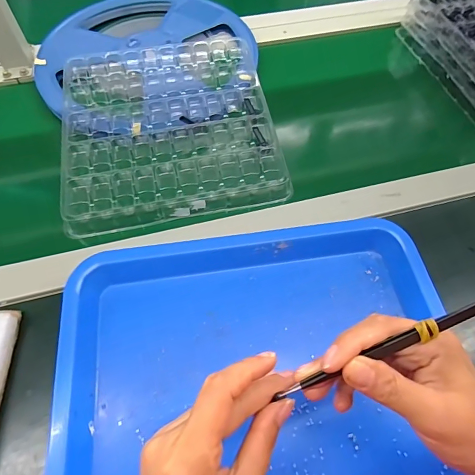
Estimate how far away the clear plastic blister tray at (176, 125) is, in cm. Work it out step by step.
Edge pixels: (59, 205), (286, 163)
Actual span ≈ 29.0 cm
Span in the image = √((286 − 59)² + (205 − 163)²) = 231 px
Focal length ≈ 370 px
Depth = focal length × actual span ÷ span in the image = 370 × 29.0 ÷ 231 = 46.5 cm
